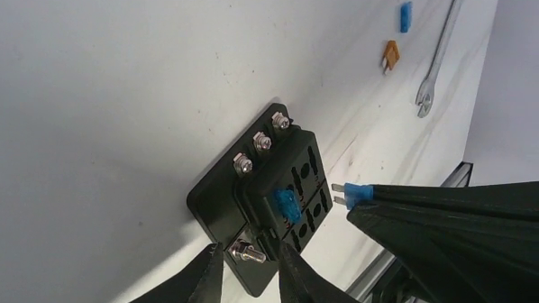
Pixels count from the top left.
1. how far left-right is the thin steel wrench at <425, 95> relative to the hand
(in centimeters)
right: 17.6
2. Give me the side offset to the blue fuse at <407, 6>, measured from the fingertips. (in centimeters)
right: 12.2
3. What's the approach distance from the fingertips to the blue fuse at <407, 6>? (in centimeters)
19.5
